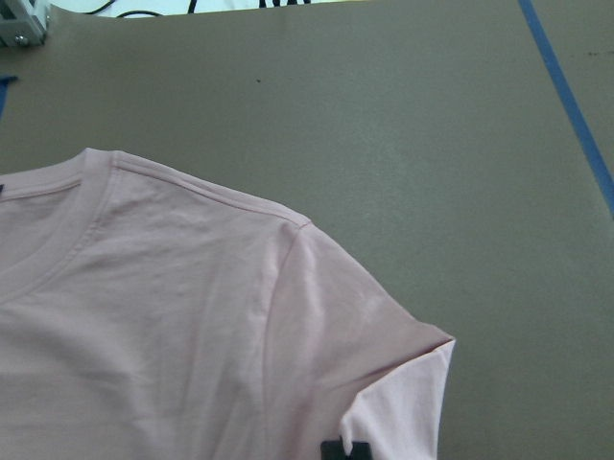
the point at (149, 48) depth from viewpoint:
0.34 meters.
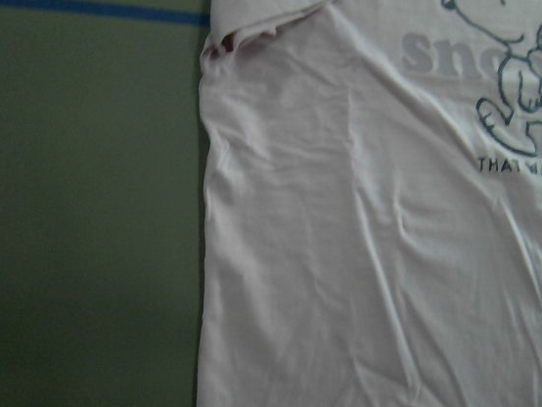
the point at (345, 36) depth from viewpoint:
0.33 meters.
